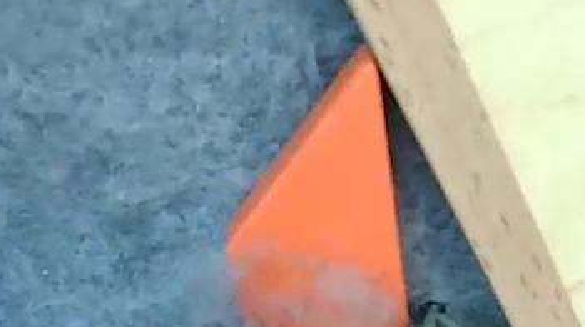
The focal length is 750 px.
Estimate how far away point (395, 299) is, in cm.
10.9
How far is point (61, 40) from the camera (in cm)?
9.9
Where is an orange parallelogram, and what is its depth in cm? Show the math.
Pixel: (315, 251)
Edges: (234, 274), (400, 254)
Apparent size = √((400 - 234)² + (274 - 254)²) = 167 px
Real size ≈ 2.4 cm
Distance from the camera = focal length × real size / apparent size = 750 × 2.4 / 167 = 10.8 cm
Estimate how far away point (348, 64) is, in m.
0.098
